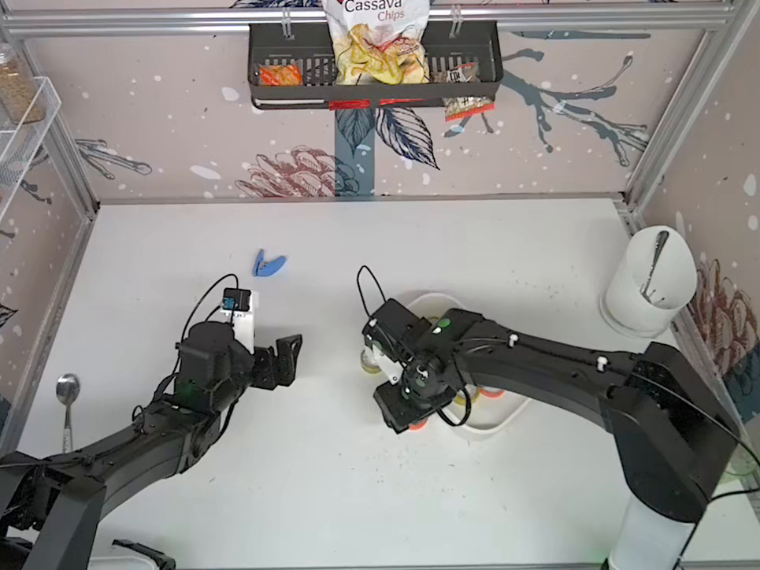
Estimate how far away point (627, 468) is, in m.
0.490
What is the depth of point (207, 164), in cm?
121.2
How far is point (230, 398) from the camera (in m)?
0.749
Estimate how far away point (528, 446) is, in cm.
89.5
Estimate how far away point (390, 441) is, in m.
0.894
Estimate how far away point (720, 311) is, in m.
1.014
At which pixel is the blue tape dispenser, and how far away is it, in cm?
(264, 267), 109.2 cm
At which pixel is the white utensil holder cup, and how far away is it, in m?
(652, 283), 0.976 m
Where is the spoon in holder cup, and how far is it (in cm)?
(660, 243), 96.4 cm
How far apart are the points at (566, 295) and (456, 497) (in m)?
0.436
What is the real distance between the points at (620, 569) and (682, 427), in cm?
23.9
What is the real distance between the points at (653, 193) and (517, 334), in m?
0.822
